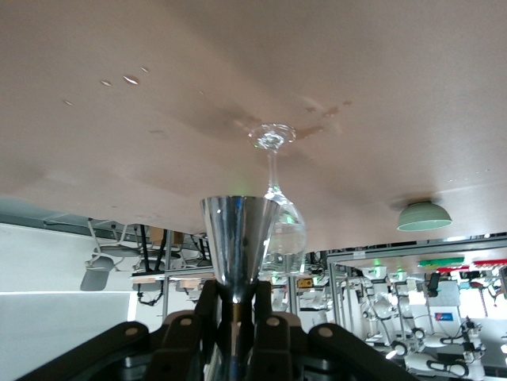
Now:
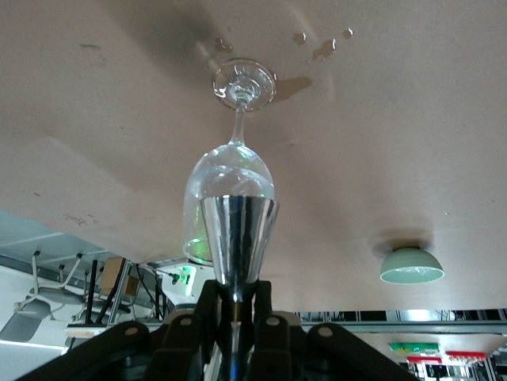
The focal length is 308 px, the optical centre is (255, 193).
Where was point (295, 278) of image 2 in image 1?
[326, 230]
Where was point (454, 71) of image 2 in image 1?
[435, 109]
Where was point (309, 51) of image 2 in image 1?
[319, 114]
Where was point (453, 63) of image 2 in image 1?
[433, 106]
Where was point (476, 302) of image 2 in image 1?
[491, 228]
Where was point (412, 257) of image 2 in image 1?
[423, 212]
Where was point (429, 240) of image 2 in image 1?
[438, 196]
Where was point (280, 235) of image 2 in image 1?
[309, 207]
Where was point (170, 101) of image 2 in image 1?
[215, 149]
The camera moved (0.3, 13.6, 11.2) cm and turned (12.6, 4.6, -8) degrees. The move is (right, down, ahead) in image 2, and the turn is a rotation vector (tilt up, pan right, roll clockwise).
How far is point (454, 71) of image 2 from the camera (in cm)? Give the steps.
Same point in image 1: (435, 109)
Lens distortion: small
Without the rotation = (435, 109) rotated by (-12.6, -4.6, 8) degrees = (404, 203)
Disparity in y = 203 - 71 = 132 px
Pixels from centre = 203 - 193 = 10 px
Depth = (focal length * move down - pixels from centre * move ahead) / disparity = (308 * 13.6 - 10 * 11.2) / 132 = (4188.8 - 112) / 132 = 4076.8 / 132 = 30.9 cm
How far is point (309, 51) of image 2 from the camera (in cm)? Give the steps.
Same point in image 1: (319, 114)
Lens distortion: small
Without the rotation = (319, 114) rotated by (-12.6, -4.6, 8) degrees = (297, 191)
Disparity in y = 191 - 51 = 140 px
Pixels from centre = 191 - 193 = -2 px
Depth = (focal length * move down - pixels from centre * move ahead) / disparity = (308 * 13.6 - (-2) * 11.2) / 140 = (4188.8 - (-22.4)) / 140 = 4211.2 / 140 = 30.1 cm
